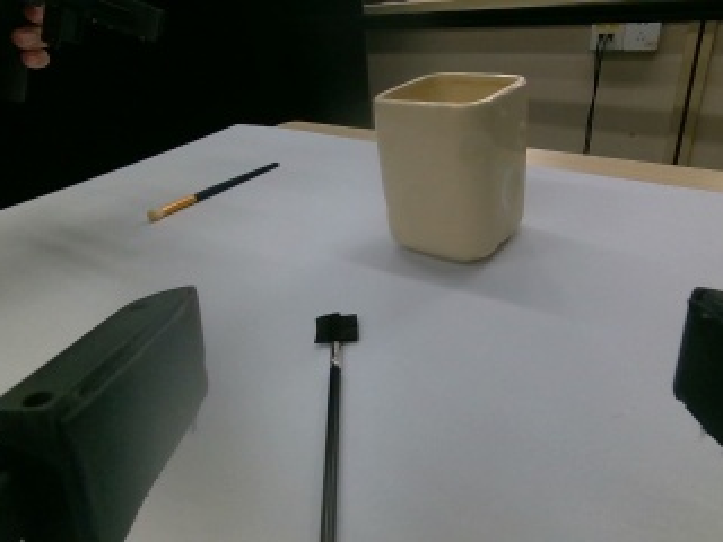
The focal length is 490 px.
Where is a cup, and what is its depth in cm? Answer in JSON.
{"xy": [455, 161], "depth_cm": 29.5}
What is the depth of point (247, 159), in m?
0.595
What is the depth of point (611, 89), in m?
1.399
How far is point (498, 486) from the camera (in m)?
0.197
